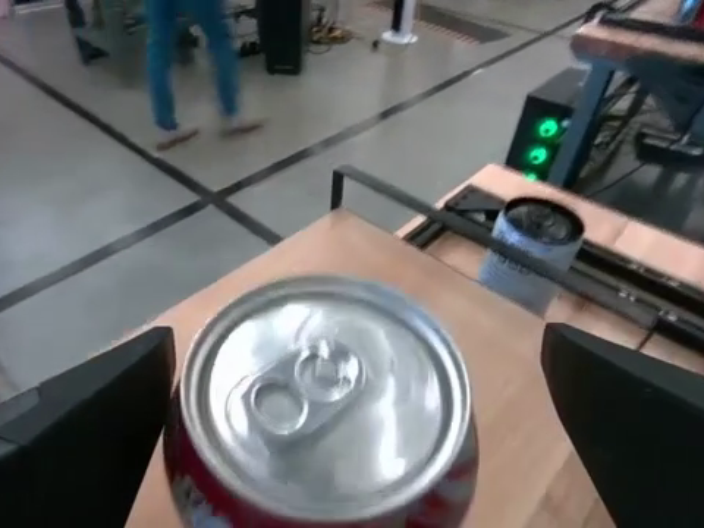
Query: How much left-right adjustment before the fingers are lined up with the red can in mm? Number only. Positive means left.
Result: 8
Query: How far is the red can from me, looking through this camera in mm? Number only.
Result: 91
